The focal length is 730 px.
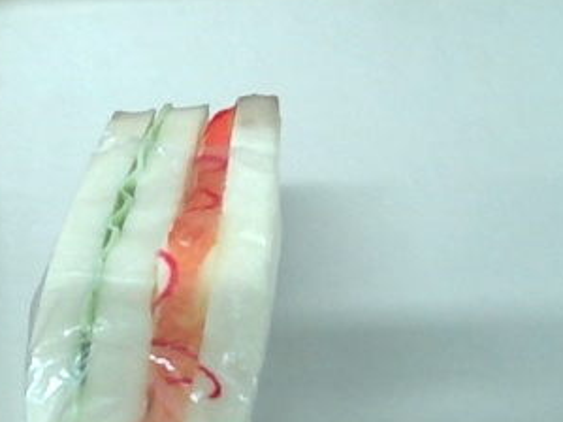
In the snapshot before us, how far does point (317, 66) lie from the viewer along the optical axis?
1.027 ft

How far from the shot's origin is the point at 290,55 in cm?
31.2

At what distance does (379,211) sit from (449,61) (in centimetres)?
6.7

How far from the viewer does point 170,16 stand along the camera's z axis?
1.010 ft

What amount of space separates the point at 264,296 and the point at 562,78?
22.4cm

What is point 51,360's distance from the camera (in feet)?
0.424

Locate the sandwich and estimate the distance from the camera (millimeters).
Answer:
(155, 334), 133 millimeters

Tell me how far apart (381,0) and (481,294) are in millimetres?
129

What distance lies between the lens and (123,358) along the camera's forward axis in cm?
12.9

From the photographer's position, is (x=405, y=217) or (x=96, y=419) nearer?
(x=96, y=419)

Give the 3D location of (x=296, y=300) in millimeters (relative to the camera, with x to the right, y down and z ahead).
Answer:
(6, 39, 315)

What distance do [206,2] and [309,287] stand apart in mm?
126

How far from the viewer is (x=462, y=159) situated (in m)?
0.318

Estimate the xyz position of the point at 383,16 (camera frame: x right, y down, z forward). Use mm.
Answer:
(40, -78, 315)

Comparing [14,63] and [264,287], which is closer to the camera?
[264,287]

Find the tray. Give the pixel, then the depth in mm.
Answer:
[520,202], 321 mm

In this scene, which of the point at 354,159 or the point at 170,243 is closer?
the point at 170,243

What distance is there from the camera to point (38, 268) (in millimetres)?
306

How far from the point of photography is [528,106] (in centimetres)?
32.0
